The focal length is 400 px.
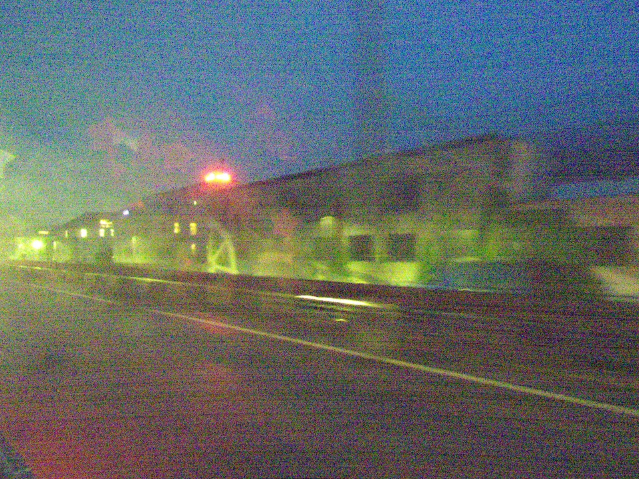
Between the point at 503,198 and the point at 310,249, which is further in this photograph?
the point at 310,249

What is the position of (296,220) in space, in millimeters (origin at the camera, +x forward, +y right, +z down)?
(46583, -2717, -2156)

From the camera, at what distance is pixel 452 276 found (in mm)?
30477

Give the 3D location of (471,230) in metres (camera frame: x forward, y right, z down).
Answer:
(32.68, 12.26, -0.67)

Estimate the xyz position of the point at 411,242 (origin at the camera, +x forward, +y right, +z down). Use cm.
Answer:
(3649, 832, 31)

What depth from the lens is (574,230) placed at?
2786 centimetres

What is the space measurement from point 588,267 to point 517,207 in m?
6.01

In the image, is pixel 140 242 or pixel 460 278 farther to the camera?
pixel 140 242

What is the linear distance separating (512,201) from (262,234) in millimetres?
30000

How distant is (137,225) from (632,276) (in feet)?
244

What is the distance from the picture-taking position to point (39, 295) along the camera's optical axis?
11709 millimetres

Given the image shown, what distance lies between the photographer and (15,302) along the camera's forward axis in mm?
10413

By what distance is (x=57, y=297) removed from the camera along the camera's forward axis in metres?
11.5

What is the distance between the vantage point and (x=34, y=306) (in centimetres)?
964

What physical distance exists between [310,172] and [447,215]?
17.5m

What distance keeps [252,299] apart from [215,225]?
3651 centimetres

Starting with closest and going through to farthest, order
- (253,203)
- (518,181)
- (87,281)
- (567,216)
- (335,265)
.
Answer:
(87,281) → (567,216) → (518,181) → (335,265) → (253,203)

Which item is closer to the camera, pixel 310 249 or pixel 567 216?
pixel 567 216

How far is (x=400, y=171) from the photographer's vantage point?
36.9m

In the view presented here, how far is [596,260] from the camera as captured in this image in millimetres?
27073

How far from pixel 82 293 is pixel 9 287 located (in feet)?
16.3

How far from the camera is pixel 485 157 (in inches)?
1247

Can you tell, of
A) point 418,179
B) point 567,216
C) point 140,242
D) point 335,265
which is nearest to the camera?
point 567,216
